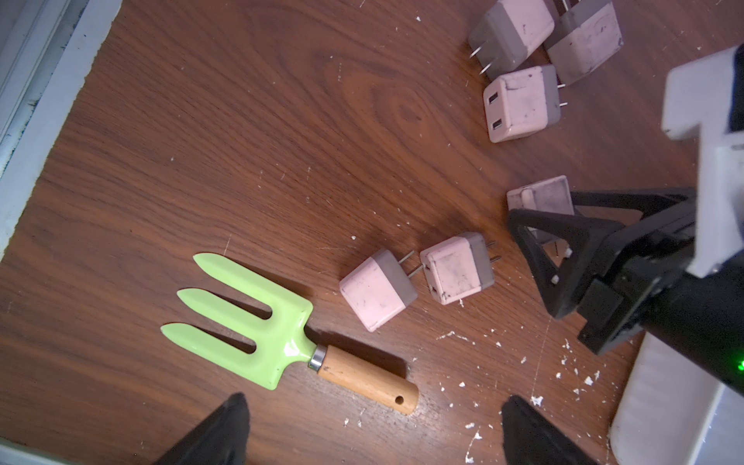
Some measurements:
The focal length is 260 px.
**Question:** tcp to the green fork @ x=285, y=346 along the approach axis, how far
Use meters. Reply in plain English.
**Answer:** Projected onto the approach axis, the distance from the fingertips to the green fork @ x=285, y=346 comes to 0.076 meters.

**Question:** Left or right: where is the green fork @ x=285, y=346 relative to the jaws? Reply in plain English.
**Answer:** Compared with the jaws, the green fork @ x=285, y=346 is off to the left.

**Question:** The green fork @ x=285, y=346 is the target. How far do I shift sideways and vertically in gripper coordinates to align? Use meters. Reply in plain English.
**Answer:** The alignment correction needed for the green fork @ x=285, y=346 in the gripper frame is 0.063 meters to the left and 0.057 meters down.

